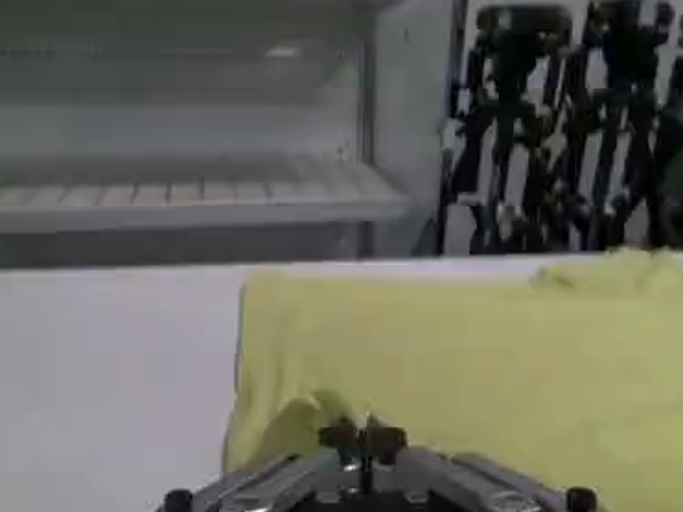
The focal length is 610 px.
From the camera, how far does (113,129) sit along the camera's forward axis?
126.9 centimetres

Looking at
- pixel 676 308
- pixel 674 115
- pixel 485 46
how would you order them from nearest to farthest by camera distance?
1. pixel 676 308
2. pixel 485 46
3. pixel 674 115

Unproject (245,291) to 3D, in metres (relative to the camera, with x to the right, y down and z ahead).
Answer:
(-0.082, 0.031, 0.517)

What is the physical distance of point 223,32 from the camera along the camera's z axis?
1.261 meters

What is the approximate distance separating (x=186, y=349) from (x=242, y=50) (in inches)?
39.08

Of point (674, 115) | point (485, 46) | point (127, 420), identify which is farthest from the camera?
point (674, 115)

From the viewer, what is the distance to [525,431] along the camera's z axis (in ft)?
1.124

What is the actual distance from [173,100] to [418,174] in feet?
1.839

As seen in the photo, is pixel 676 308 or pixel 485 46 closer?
pixel 676 308

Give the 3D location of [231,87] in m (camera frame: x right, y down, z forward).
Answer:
(-0.235, -0.355, 1.297)

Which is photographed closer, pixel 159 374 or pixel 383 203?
pixel 159 374

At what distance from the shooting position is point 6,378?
1.229ft

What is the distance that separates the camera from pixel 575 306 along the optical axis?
0.513 metres

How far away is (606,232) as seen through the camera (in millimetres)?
1370

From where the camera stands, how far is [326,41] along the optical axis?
1.313 m

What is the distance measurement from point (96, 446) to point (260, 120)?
1.091 metres

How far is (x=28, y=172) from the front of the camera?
3.770 ft

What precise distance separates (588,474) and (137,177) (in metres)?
1.013

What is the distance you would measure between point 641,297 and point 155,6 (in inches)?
42.25

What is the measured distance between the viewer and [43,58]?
119.8cm

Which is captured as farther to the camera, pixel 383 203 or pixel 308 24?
pixel 308 24

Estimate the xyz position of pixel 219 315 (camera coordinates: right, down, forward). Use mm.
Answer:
(-96, 47, 472)

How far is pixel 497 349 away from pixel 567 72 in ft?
2.591
